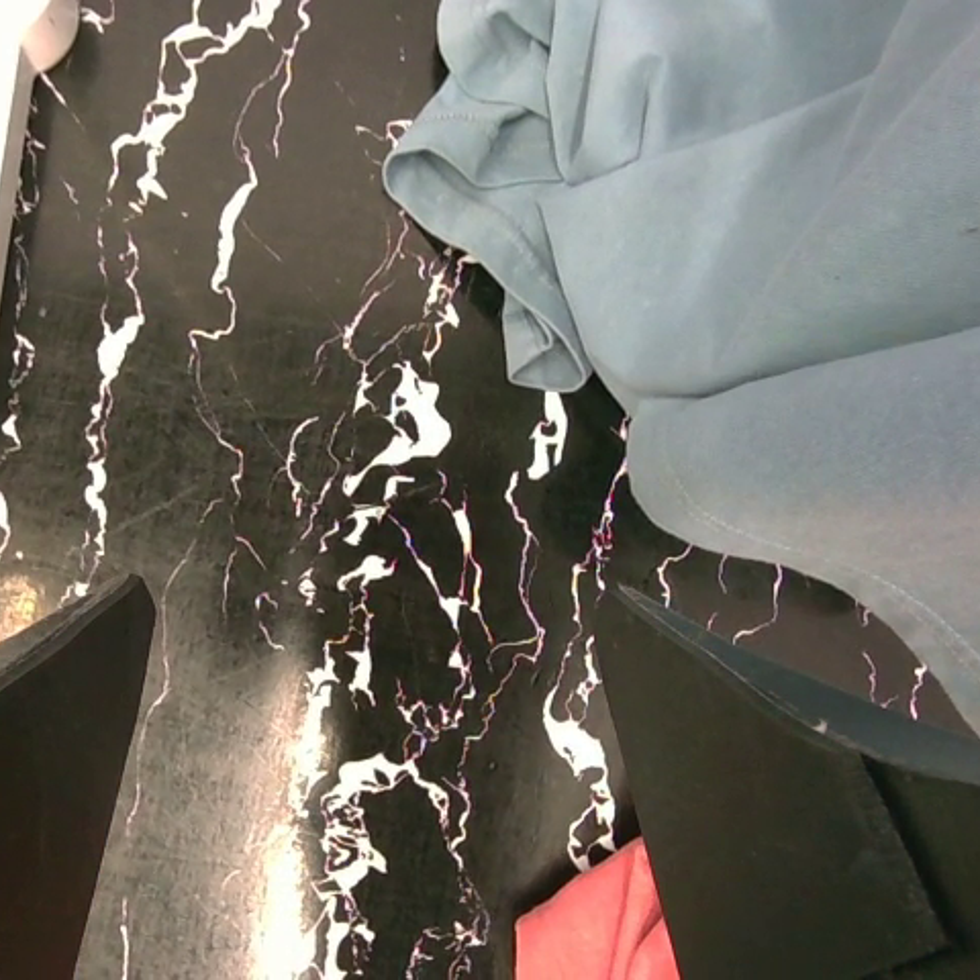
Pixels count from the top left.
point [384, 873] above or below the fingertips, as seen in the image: below
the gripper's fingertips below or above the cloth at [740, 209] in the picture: below
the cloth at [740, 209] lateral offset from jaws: right: 0.119 meters
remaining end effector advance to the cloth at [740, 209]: 0.152 meters
